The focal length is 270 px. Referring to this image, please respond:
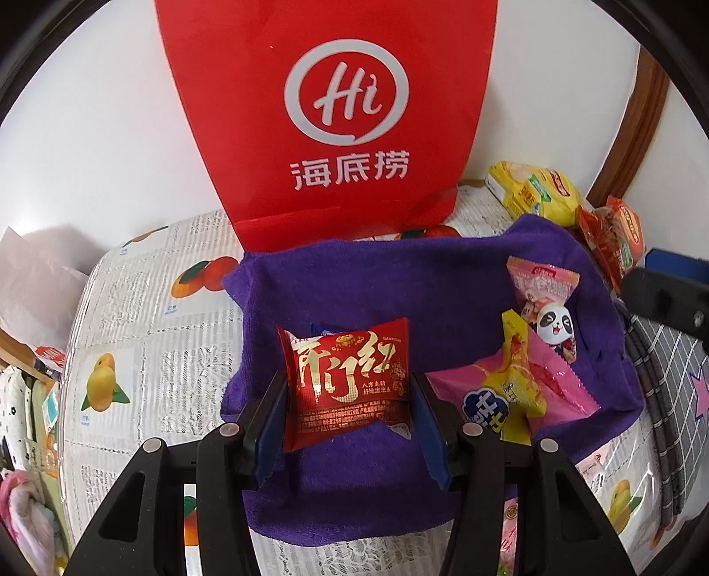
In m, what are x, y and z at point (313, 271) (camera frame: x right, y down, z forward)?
(-0.030, -0.030, 0.221)

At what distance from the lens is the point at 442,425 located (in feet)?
0.257

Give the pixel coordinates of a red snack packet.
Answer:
(350, 383)

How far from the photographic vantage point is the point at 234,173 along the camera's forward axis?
0.179 metres

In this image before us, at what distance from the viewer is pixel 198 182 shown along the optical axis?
0.279 meters

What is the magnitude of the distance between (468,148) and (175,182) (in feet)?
1.095

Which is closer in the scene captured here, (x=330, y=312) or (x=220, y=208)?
(x=330, y=312)

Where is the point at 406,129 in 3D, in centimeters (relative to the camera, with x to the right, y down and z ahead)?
(4.3, -13.4, 17.0)

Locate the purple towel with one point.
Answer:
[363, 288]

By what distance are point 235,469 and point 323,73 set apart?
20.3 cm

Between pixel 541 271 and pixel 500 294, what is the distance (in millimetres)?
48

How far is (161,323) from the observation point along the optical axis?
8.96 inches

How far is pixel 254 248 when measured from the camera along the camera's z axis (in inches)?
10.06

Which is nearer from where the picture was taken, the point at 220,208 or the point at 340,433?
the point at 340,433

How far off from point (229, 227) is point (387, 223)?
18.7 centimetres

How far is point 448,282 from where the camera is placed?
9.07 inches

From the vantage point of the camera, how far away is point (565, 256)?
0.718 feet

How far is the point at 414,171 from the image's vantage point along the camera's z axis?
0.680 ft
